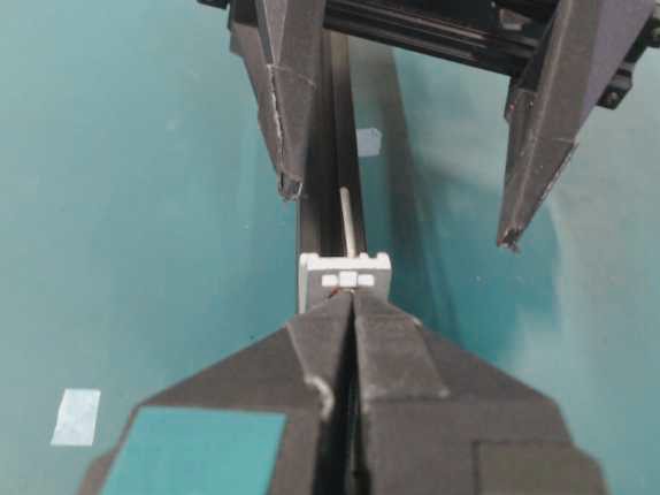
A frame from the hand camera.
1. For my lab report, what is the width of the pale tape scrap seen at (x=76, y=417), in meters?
0.012
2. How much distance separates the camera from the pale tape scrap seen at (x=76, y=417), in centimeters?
20.7
